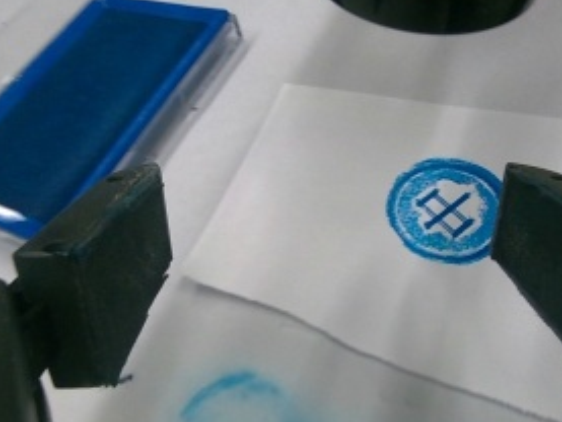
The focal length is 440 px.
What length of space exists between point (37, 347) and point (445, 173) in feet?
0.444

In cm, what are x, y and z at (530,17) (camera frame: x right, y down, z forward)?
(11.1, -8.6, 18.9)

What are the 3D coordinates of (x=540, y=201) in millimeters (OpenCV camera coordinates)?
(52, -2, 84)

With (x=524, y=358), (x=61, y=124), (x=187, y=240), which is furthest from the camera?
(x=61, y=124)

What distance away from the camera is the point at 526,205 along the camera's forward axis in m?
0.088

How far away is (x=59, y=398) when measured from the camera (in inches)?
5.70

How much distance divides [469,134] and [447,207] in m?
0.034

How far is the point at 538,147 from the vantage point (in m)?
0.154

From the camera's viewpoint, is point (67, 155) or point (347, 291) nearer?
point (347, 291)

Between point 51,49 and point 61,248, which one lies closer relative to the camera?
point 61,248

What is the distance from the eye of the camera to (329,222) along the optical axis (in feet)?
0.513

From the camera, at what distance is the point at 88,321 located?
0.071 meters

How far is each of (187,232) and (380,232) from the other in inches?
2.83

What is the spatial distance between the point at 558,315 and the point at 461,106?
112mm

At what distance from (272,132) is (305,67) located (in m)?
0.040

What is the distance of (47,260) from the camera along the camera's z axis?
6.8cm

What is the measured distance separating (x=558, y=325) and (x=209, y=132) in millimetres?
152

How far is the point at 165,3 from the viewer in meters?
0.224

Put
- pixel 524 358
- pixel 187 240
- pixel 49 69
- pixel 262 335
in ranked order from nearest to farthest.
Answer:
pixel 524 358
pixel 262 335
pixel 187 240
pixel 49 69

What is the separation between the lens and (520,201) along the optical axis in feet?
0.296

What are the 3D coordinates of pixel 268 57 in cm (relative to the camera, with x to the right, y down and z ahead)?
(-0.5, -7.3, 21.1)

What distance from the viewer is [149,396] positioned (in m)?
0.139

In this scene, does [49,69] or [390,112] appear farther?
[49,69]
